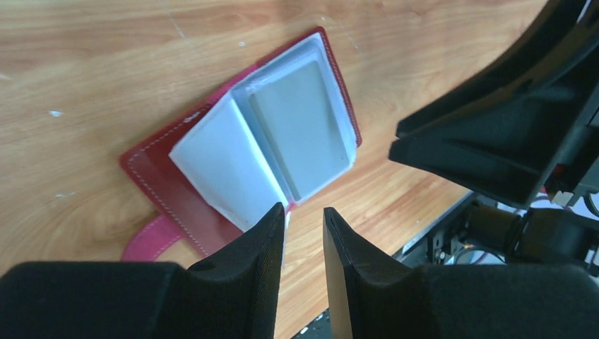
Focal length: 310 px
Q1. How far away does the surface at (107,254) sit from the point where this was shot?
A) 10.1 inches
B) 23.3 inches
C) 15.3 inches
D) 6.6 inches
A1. D) 6.6 inches

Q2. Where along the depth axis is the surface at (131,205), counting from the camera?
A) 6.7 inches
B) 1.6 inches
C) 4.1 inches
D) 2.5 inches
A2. A) 6.7 inches

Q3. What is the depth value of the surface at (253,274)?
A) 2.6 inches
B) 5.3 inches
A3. A) 2.6 inches

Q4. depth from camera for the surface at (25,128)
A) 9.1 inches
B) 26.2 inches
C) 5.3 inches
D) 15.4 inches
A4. C) 5.3 inches

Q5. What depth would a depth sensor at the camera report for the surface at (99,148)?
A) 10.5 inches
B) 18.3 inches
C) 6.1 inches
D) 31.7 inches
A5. C) 6.1 inches

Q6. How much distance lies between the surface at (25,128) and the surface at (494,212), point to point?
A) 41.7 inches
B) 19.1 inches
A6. B) 19.1 inches

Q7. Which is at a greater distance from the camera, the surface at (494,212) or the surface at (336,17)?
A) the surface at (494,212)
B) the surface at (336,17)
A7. A) the surface at (494,212)

